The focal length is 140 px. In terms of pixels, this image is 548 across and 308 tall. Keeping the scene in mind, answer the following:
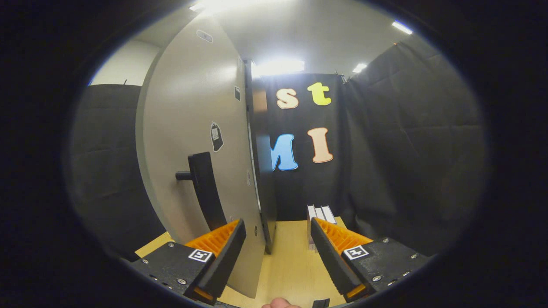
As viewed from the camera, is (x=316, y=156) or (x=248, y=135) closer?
(x=248, y=135)

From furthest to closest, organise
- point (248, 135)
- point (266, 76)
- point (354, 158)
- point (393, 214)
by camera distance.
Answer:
point (266, 76)
point (354, 158)
point (393, 214)
point (248, 135)

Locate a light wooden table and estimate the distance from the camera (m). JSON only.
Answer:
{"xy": [288, 258], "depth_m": 0.467}

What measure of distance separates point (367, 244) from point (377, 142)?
93.8 cm

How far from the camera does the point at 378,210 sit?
685 mm

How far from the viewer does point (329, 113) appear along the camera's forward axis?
3.375 feet

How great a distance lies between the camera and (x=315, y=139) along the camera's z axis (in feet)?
3.379

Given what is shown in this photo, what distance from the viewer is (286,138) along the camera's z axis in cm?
105.9

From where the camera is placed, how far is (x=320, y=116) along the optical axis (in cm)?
103.6

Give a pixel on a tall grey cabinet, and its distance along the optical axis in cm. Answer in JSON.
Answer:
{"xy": [258, 172], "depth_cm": 44.0}

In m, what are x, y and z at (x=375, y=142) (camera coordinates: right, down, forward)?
(0.668, -0.100, 0.768)

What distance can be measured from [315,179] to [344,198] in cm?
31.6

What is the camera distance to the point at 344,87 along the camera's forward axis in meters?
1.009

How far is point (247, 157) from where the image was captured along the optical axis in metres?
0.398

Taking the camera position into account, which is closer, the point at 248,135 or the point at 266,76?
the point at 248,135

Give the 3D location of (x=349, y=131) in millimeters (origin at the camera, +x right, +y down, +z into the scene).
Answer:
(578, -208, 979)

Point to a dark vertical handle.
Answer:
[206,189]

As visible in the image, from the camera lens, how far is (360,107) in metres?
0.873

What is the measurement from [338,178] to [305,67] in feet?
7.822

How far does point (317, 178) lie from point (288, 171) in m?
0.222
